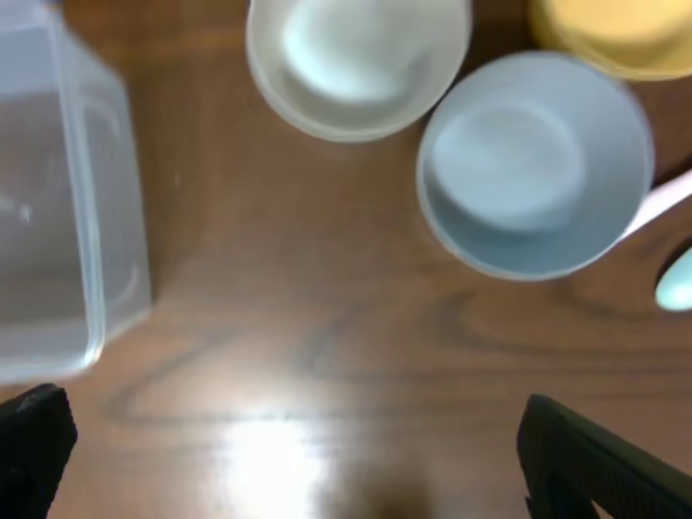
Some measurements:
If I tell the robot to shift its gripper rightward in the camera frame, will that help it reach the pale grey cup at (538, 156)?
Options: yes | no
=> yes
Drag the pale grey cup horizontally toward the nearest side edge of the frame. Which of its sides is at the front, left or right?
Options: left | right
=> right
